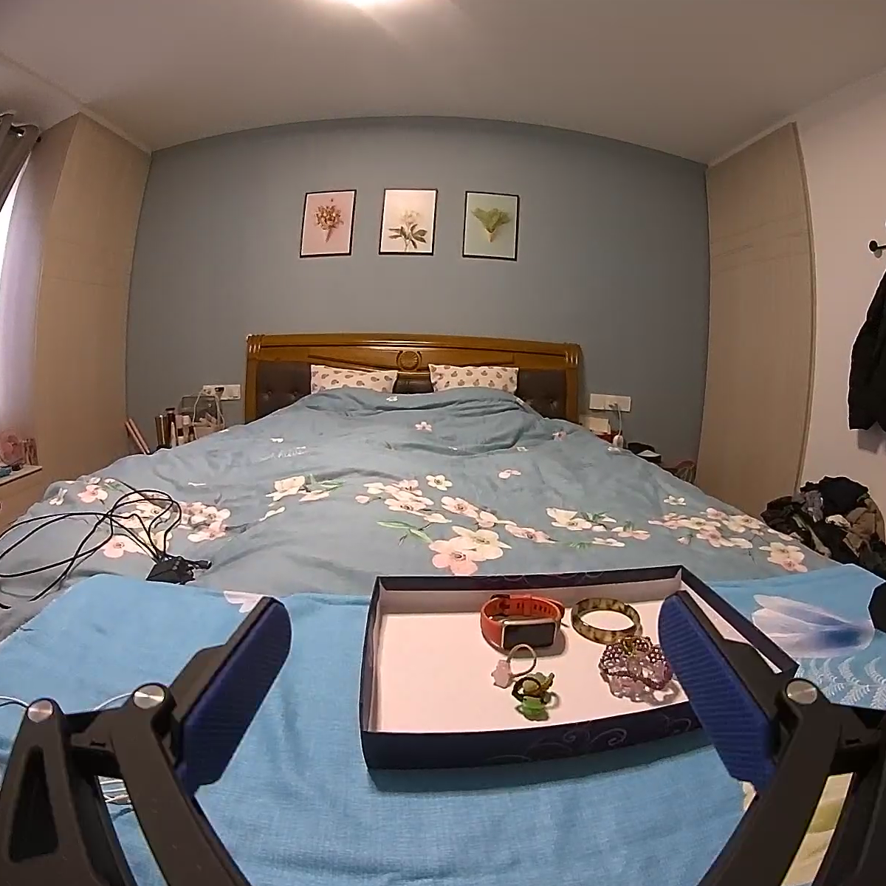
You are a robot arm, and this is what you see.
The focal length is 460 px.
[request] How broad is the red smartwatch (centimeters)?
[reply] The breadth of the red smartwatch is about 6.1 centimetres.
[request] Which has the lower depth value, the shallow dark blue box or the red smartwatch?
[reply] Comparing how far the shallow dark blue box and the red smartwatch are from the camera, the nearer is the shallow dark blue box.
[request] Measure the red smartwatch at (503, 627) to the blue cloth at (581, 853), straight line. (Unit: centimeters)
[reply] The direct distance between the red smartwatch at (503, 627) and the blue cloth at (581, 853) works out to 18.6 centimetres.
[request] I'd like the distance from the camera to the blue cloth at (581, 853). (Unit: centimeters)
[reply] The distance between the lens and the blue cloth at (581, 853) is 15.5 centimetres.
